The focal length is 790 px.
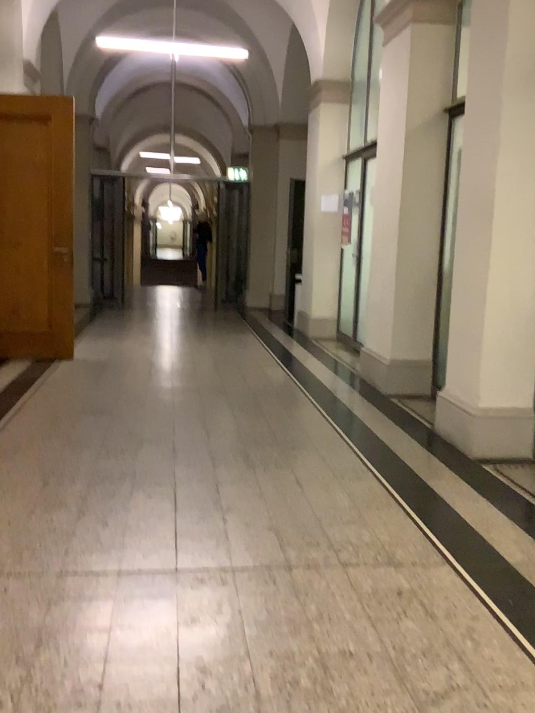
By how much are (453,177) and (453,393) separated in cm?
132

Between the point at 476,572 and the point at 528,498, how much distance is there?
995 mm

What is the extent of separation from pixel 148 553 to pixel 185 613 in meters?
0.48

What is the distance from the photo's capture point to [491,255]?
4.41 meters

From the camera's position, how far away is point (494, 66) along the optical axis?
4.32 metres

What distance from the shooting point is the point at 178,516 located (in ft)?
10.8

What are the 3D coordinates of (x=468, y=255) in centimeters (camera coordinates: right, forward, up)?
(118, 462, 59)

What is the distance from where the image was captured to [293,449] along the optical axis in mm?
4386

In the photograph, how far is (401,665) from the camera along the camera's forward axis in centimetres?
222

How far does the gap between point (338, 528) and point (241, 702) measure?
130cm

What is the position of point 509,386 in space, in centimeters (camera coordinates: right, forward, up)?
(137, 446, -17)

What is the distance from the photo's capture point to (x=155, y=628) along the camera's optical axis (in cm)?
237

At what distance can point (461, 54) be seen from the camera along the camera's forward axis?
4.62 metres

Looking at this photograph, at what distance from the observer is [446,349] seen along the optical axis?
4.91 metres

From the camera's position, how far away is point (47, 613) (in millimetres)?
2427

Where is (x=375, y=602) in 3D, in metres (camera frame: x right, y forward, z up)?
(0.35, 2.60, -0.80)
